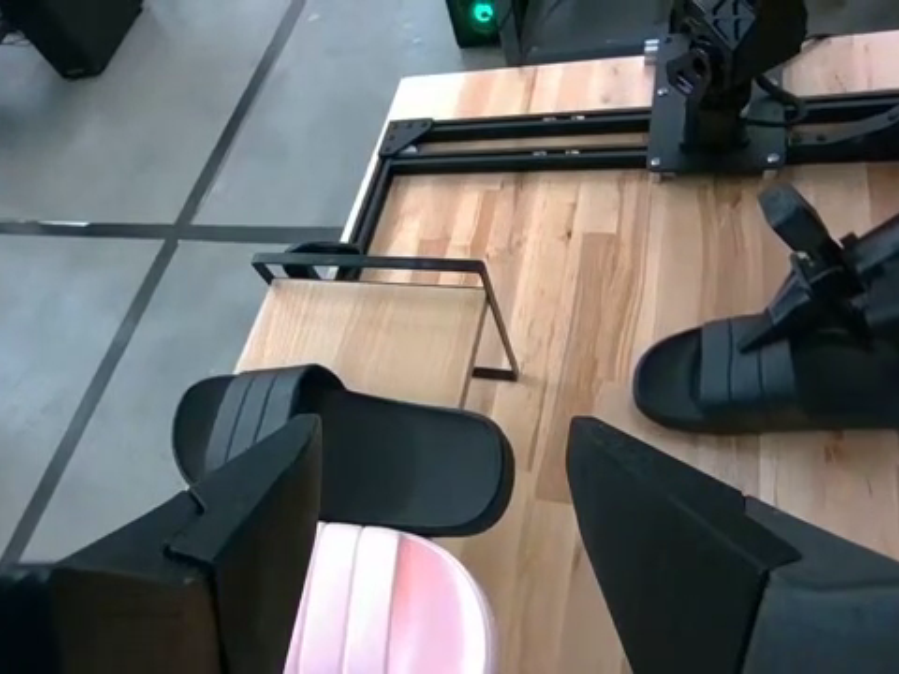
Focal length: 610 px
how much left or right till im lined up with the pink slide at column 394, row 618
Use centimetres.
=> left 1.4 centimetres
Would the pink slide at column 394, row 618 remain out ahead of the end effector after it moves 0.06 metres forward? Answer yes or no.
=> yes
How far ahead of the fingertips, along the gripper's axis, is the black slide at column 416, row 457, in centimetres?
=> 24.1 centimetres
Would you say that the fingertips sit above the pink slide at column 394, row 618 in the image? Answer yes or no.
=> yes
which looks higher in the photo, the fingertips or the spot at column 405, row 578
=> the fingertips
